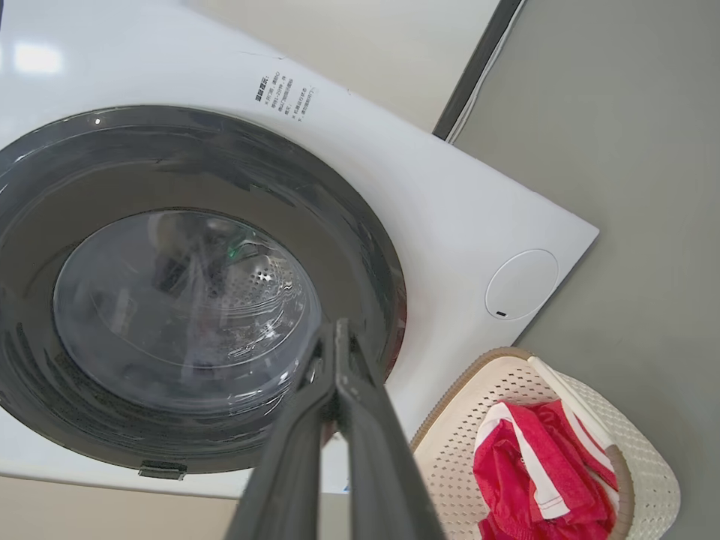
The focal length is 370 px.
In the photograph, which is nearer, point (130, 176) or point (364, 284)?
point (130, 176)

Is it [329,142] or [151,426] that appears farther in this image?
[151,426]

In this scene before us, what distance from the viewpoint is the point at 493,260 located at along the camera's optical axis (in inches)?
17.02

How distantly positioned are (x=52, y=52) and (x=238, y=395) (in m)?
0.428

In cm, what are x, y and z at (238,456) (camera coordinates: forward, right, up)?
(49.8, -16.9, -25.9)

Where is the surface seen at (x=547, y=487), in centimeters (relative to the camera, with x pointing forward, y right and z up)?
(38.2, 19.0, -22.1)

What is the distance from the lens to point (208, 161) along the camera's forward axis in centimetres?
28.3

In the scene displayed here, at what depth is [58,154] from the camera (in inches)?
10.20

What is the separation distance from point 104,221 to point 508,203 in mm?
389

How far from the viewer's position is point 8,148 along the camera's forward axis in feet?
0.831

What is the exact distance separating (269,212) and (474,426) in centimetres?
37.0

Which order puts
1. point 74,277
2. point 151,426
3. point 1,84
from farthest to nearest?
point 151,426
point 74,277
point 1,84

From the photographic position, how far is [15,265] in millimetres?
298

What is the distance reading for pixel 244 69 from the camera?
0.290 m

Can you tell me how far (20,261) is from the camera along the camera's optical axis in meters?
0.299

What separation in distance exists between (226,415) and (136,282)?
0.228 meters

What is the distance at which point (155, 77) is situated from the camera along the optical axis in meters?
0.279
